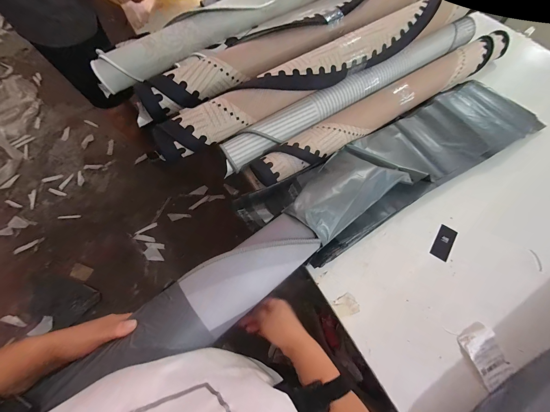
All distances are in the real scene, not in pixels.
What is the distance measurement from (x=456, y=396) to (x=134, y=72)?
1.136 m

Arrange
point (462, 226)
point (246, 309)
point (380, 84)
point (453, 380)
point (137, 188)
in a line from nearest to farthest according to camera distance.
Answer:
point (246, 309) < point (453, 380) < point (462, 226) < point (380, 84) < point (137, 188)

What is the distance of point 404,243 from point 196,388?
0.521 meters

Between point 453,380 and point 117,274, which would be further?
point 117,274

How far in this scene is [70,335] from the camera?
12.75 inches

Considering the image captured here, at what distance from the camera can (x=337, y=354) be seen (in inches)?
28.29

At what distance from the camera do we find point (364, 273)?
0.549 metres

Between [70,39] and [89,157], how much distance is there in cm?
87.1

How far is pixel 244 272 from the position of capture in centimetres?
38.5

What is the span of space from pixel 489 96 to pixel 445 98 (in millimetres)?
149

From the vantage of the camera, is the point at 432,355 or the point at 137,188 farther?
the point at 137,188

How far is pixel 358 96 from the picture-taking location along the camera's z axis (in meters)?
0.688

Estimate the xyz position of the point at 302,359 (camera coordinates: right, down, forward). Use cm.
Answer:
(4.1, 23.2, 35.3)

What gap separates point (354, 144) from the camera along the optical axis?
639 mm

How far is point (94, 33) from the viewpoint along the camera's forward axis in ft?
3.505

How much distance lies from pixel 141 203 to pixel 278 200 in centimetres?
129.0

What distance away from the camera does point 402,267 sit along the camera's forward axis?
1.811 feet

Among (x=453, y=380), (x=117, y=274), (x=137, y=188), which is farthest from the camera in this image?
(x=137, y=188)

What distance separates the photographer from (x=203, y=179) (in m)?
1.544

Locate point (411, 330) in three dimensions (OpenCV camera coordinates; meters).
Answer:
(0.289, 0.265, 0.497)

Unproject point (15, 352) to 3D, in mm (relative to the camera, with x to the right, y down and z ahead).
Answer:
(-328, 185, 296)

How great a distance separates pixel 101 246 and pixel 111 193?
0.387 m

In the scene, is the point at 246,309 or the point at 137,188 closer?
the point at 246,309
